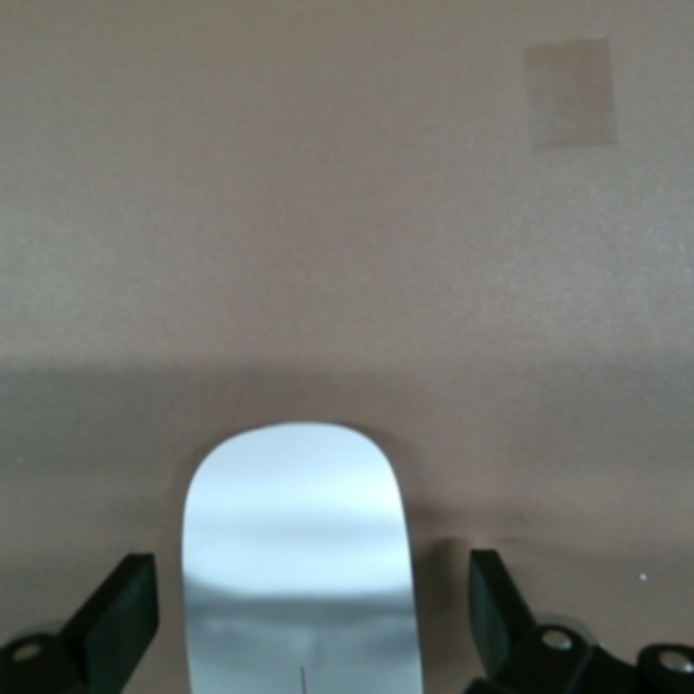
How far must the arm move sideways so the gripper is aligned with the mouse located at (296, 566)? 0.3 cm left
